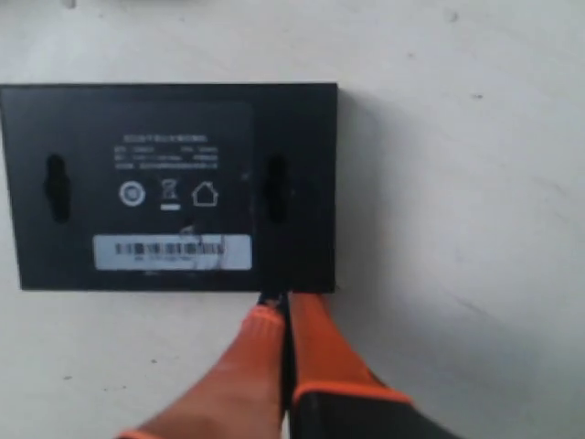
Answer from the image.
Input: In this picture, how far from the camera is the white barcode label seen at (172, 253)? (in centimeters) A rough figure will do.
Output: Close to 11 centimeters.
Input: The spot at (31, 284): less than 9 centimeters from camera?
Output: no
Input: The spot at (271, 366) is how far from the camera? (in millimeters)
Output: 79 millimeters, roughly.
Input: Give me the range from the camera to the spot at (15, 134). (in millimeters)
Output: 110 millimeters.
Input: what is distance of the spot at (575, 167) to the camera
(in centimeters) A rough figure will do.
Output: About 12 centimeters.
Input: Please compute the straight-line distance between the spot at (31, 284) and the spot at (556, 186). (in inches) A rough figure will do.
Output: roughly 6 inches
